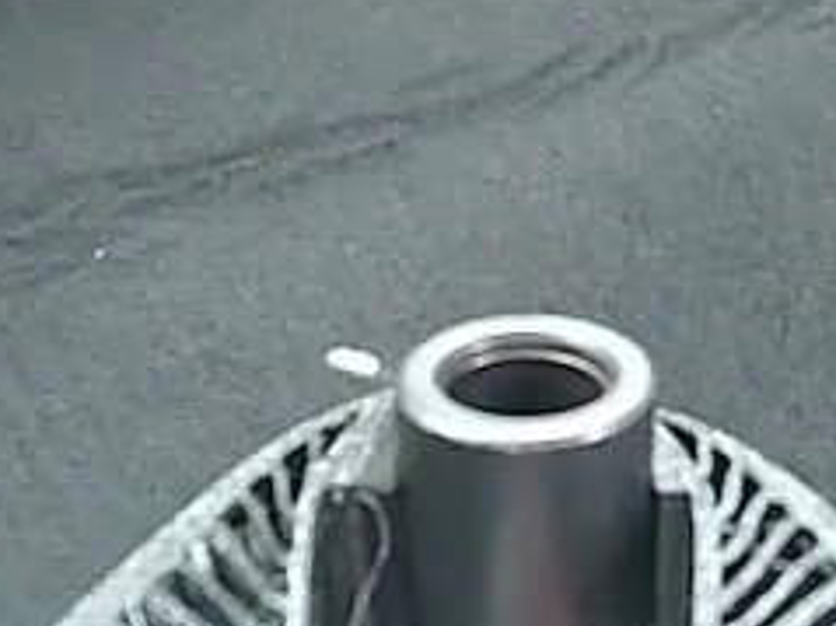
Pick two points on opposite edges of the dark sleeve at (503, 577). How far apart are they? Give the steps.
Physical span ≈ 2.0 cm
Edge pixels: (400, 577), (655, 577)
Span in the image = 655 - 400 = 255 px
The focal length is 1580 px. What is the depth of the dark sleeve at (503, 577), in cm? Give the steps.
Depth = focal length · physical span / span in the image = 1580 · 2.0 / 255 = 12.4 cm
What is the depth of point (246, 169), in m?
0.32
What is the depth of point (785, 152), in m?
0.37
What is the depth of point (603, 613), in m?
0.12
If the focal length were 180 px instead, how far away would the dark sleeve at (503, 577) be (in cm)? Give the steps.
Depth = focal length · physical span / span in the image = 180 · 2.0 / 255 = 1.4 cm
